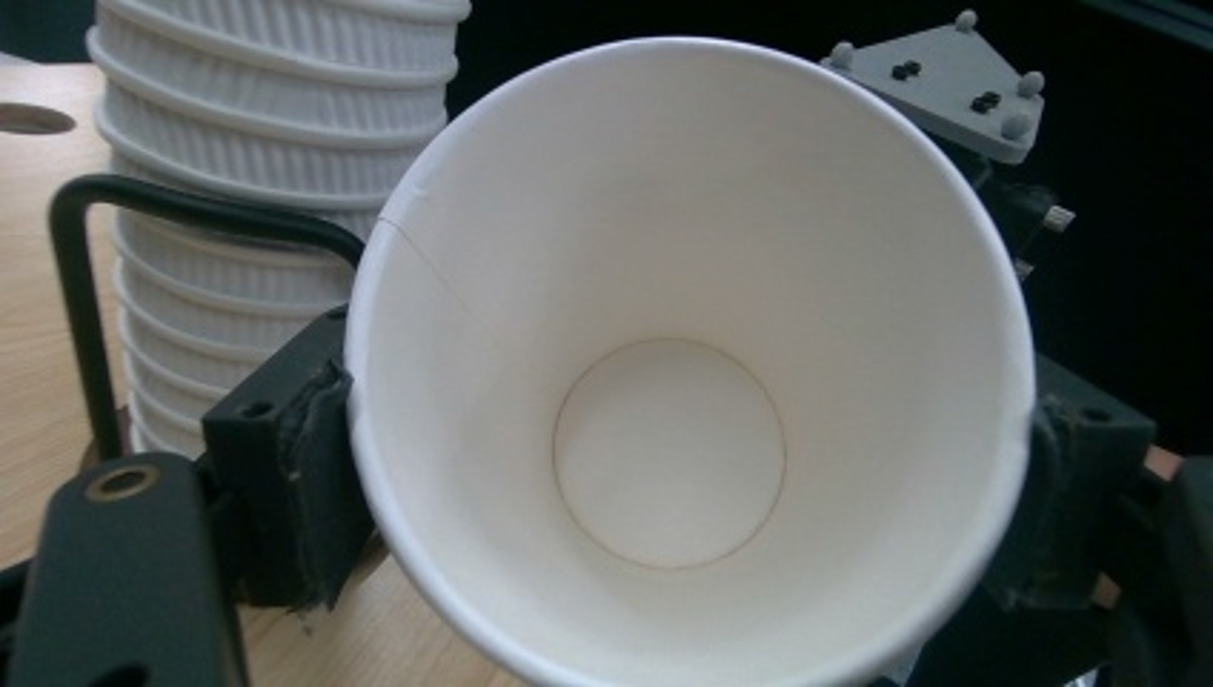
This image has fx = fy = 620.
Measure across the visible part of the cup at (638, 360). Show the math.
Actual size ≈ 8.6 cm
Edge pixels: (347, 360), (1028, 360)
Size in pixels = 1028 - 347 = 681 px
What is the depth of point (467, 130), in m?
0.091
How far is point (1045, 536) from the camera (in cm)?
6.9
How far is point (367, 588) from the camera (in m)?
0.209
